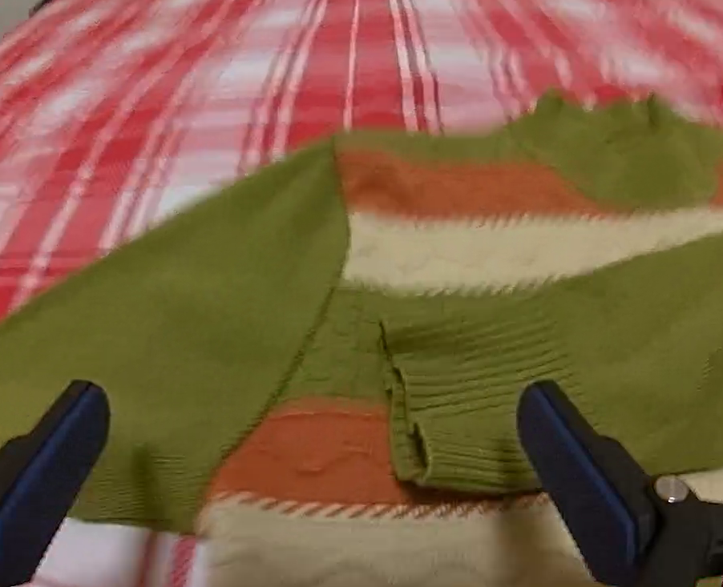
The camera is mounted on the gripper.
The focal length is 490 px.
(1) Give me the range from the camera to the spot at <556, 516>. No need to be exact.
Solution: About 13 centimetres.
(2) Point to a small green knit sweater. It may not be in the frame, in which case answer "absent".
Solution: <485, 340>
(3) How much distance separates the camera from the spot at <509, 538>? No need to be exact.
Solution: About 13 centimetres.
